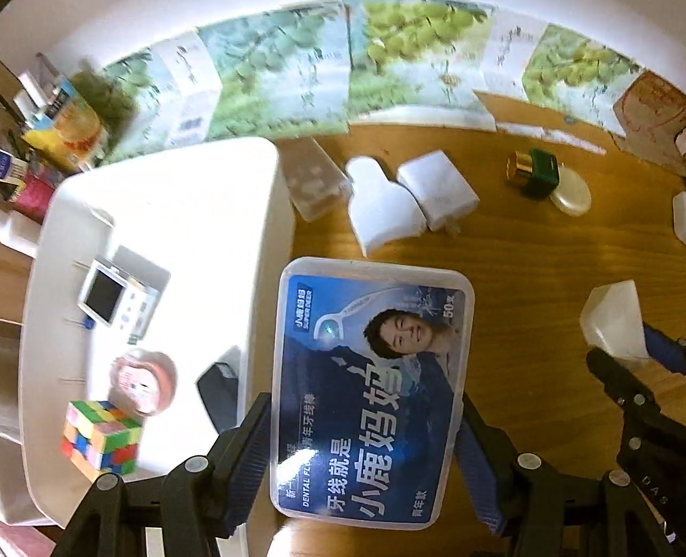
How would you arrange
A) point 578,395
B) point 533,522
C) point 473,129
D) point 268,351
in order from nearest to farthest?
point 533,522
point 268,351
point 578,395
point 473,129

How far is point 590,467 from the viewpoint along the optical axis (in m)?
0.19

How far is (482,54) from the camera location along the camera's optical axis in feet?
0.93

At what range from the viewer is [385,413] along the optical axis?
0.304 feet

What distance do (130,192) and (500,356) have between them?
1.150ft

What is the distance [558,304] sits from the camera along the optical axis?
9.30 inches

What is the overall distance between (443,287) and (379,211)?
0.16 metres

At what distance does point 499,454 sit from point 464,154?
27.8cm

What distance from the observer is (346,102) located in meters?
0.31

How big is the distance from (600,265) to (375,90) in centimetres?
28.9

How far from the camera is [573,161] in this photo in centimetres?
27.5

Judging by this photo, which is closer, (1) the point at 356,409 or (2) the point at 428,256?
(1) the point at 356,409

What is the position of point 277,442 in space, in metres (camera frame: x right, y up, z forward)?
(-0.022, -0.053, 0.096)

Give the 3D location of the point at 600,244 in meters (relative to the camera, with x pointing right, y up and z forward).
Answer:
(0.251, 0.042, 0.248)

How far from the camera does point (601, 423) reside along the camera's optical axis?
20.3 centimetres

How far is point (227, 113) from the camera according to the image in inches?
12.57

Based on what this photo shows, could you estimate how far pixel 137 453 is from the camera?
0.23 m

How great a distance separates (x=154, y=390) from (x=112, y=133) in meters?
0.35

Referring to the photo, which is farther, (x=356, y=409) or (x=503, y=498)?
(x=356, y=409)

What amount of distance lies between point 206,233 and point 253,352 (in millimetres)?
157

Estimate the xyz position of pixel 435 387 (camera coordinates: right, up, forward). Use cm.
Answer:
(2.8, -3.2, 9.2)

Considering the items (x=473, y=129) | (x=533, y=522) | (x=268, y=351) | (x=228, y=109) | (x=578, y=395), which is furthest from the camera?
(x=228, y=109)

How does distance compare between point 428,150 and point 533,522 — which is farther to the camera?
point 428,150
